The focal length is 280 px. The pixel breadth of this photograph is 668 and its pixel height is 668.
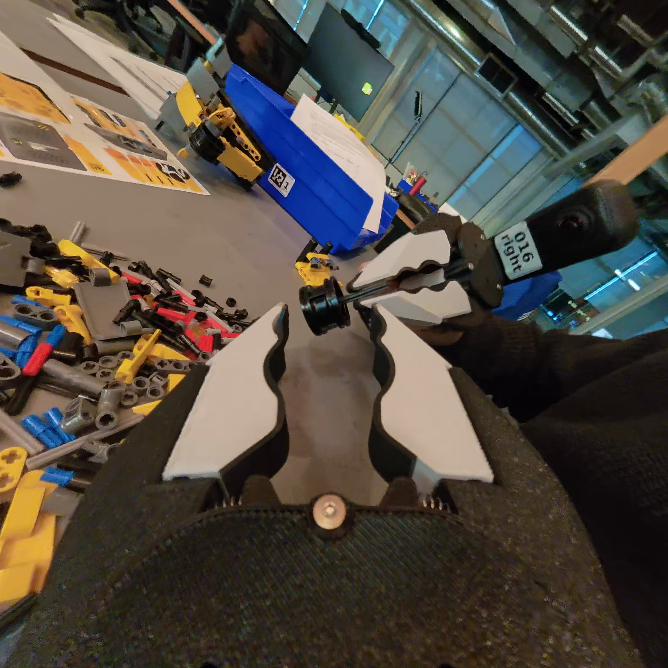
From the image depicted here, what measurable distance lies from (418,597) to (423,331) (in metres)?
0.225

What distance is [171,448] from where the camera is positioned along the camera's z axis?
67mm

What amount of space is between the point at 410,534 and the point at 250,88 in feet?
1.707

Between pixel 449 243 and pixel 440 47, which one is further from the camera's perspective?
pixel 440 47

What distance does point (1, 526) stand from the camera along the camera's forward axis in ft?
0.299

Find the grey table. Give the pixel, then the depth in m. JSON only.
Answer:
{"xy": [224, 231], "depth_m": 0.293}

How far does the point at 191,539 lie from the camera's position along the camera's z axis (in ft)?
0.158

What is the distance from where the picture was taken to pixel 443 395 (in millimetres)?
82

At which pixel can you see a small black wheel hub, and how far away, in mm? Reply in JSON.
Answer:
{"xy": [324, 305], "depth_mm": 137}

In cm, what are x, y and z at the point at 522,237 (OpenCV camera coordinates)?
(14.6, -7.5, 21.7)

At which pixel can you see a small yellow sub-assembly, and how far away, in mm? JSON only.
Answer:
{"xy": [314, 267], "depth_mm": 333}

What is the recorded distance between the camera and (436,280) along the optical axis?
218 millimetres

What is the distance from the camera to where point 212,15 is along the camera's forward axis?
1711 millimetres

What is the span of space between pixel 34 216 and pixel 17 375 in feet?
0.386

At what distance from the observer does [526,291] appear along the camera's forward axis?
157.2 cm

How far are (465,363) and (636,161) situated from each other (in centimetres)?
282.7

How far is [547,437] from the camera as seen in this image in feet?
0.784

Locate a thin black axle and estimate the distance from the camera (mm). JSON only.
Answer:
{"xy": [368, 292], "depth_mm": 157}

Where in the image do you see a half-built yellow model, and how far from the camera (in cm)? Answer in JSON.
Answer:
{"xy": [224, 144], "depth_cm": 30.6}

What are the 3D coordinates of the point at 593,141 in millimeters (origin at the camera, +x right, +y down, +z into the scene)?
(3077, -2284, 3325)

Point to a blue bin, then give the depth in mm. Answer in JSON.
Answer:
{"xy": [314, 181], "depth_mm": 404}

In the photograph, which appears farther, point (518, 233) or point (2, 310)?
point (518, 233)
